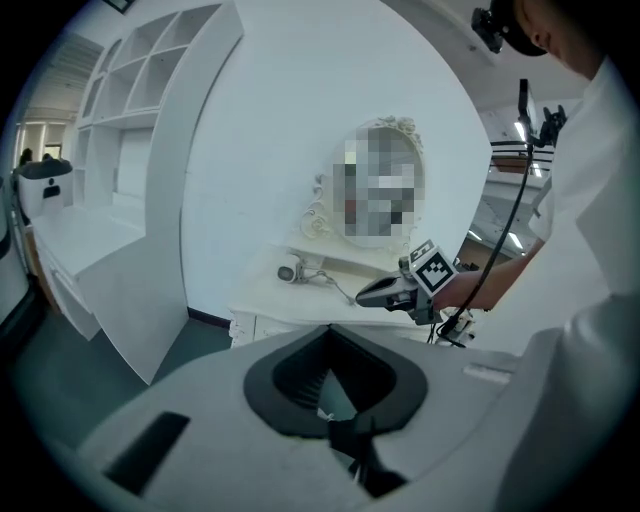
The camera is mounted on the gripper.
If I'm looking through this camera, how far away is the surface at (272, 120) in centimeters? Approx. 55.4 cm
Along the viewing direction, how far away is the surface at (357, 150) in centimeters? Approx. 63.1 cm
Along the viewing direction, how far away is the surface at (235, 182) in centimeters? Approx. 65.2 cm
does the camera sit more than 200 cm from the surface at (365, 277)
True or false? False
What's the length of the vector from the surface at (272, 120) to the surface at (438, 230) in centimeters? Approx. 115.5 cm
